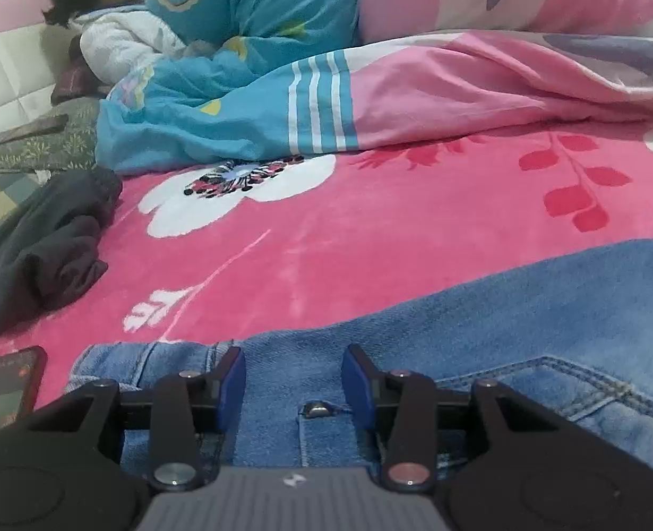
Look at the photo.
[INFO] nearest to cam (the surface at column 312, row 5|the surface at column 6, row 277): The surface at column 6, row 277
[INFO] the surface at column 422, row 152 observed depth: 398 mm
[INFO] the surface at column 486, row 433 z-depth: 74 mm
[INFO] shallower of the surface at column 125, row 41 and the surface at column 260, row 459: The surface at column 260, row 459
[INFO] the surface at column 97, row 205 camera distance: 358 mm
[INFO] Euclidean the surface at column 6, row 277–the surface at column 97, row 205: 148 mm
[INFO] measured distance the surface at column 260, row 459 to the surface at column 422, row 152: 351 mm
[INFO] point-to-point distance the surface at column 312, row 5–the surface at column 486, row 433: 574 mm
